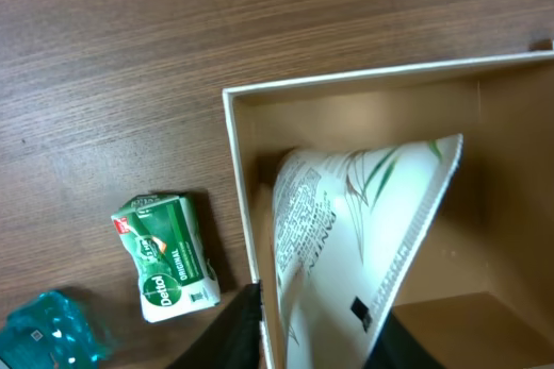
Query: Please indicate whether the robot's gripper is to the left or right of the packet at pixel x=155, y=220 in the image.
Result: Right
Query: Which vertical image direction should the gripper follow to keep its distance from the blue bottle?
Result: Up
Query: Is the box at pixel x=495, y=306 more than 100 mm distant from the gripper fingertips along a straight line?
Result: Yes
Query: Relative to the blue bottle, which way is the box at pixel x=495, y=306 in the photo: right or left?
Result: Right
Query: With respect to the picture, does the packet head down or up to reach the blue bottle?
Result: Down
